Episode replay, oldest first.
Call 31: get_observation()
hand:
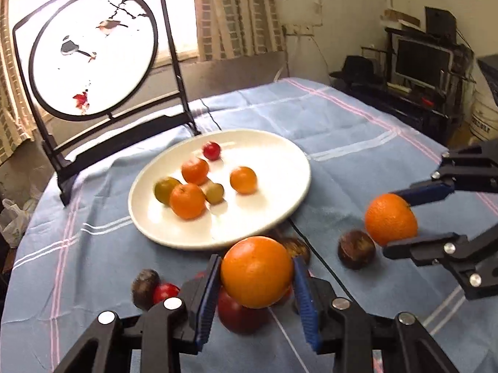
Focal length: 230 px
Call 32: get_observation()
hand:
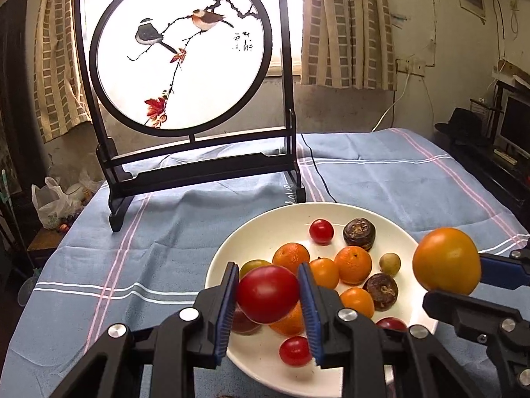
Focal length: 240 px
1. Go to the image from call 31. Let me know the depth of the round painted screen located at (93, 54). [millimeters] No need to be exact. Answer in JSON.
{"answer_mm": 281}
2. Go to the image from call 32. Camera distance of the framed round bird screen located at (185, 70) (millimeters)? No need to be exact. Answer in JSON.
{"answer_mm": 313}
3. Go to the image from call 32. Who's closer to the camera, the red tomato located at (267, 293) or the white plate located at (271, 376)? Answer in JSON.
{"answer": "red tomato"}
